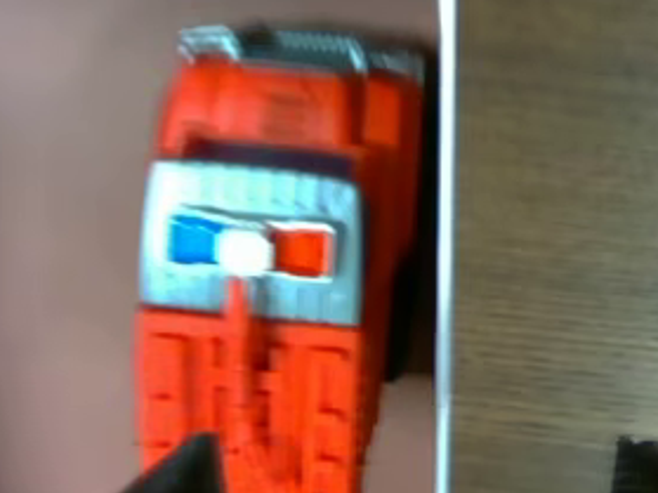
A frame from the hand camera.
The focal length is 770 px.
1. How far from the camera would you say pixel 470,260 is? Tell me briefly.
Pixel 470,260 sits about 21.3 cm away.
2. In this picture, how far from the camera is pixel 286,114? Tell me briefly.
Around 15.6 cm.
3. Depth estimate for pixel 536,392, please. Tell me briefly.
22.5 cm.
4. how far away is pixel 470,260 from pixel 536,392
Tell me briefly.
Looks like 4.7 cm.
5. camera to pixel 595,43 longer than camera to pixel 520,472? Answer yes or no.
no
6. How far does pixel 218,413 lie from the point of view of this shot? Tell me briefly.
The depth is 15.7 cm.
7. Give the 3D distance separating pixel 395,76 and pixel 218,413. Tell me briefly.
I get 8.0 cm.
